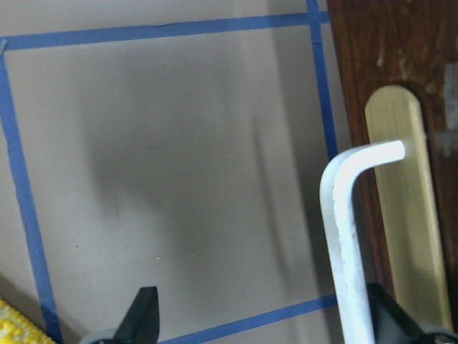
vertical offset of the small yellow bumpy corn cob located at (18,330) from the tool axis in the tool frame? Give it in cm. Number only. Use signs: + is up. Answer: -5.7
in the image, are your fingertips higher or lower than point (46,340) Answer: higher
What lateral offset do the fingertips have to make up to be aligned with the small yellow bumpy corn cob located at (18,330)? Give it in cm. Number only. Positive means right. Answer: -15.8
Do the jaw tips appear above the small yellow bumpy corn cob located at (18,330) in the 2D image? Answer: yes
